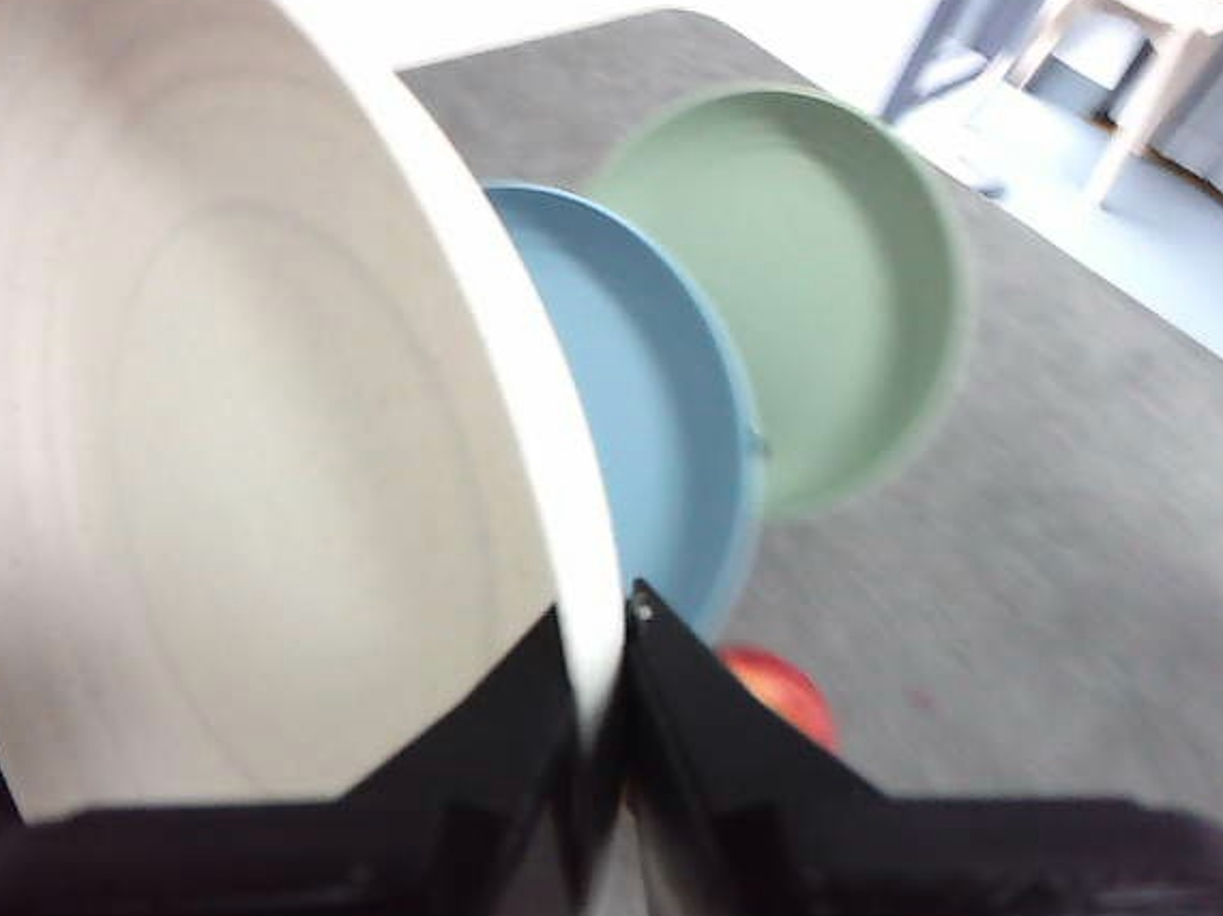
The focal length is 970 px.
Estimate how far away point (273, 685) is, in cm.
19.3
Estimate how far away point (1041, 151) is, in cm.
300.7
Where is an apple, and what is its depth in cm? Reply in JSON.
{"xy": [775, 683], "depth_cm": 36.7}
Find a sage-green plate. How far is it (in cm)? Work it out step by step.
Location: (814, 228)
Edges: (709, 94), (908, 450)
Apparent span = √((908 − 709)² + (450 − 94)²) = 408 px
Physical span ≈ 18.4 cm
Distance from the camera = focal length × physical span / apparent span = 970 × 18.4 / 408 = 43.7 cm
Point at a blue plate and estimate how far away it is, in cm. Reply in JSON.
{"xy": [657, 367], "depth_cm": 33.6}
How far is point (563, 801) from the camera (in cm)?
9.7
